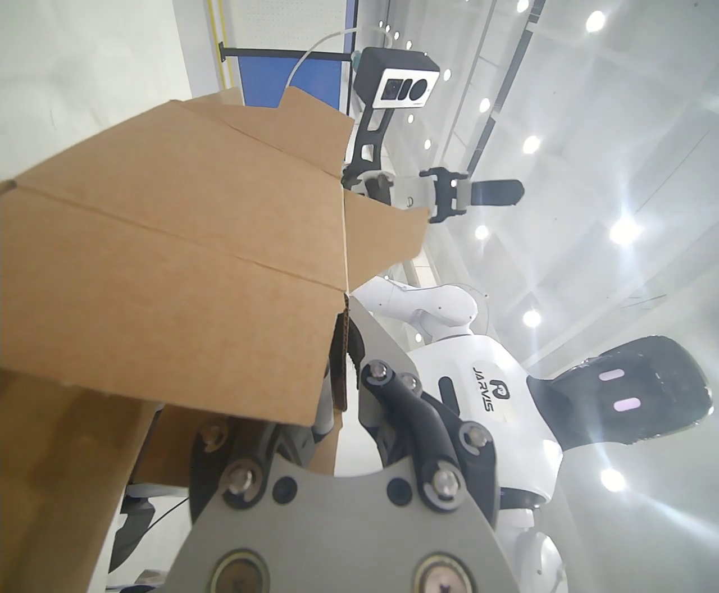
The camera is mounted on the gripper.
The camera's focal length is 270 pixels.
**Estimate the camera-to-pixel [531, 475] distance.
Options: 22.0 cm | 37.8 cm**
37.8 cm

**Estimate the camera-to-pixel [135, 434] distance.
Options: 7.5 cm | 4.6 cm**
7.5 cm

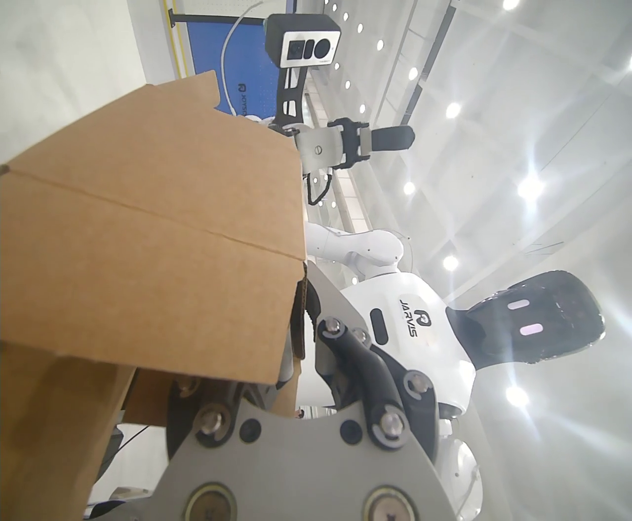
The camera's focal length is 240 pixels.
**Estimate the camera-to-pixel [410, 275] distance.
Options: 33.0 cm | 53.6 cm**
53.6 cm

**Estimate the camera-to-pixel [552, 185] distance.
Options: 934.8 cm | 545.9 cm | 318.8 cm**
318.8 cm

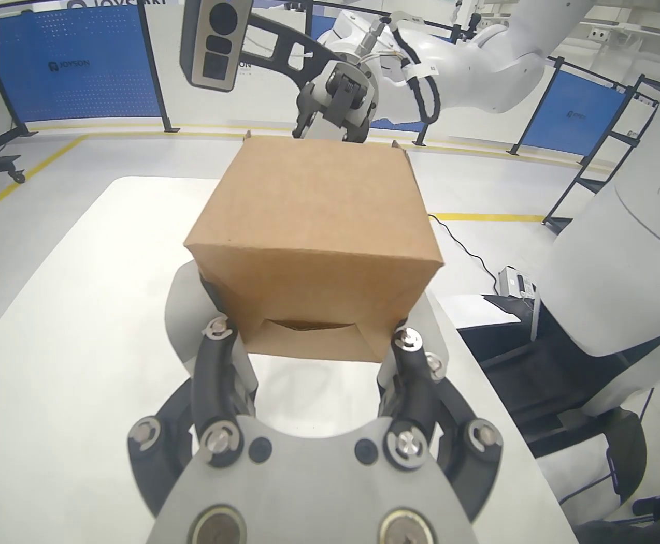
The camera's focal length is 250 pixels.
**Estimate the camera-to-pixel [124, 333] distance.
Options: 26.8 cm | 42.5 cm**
26.8 cm

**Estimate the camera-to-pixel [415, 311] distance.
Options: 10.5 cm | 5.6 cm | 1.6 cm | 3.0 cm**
10.5 cm

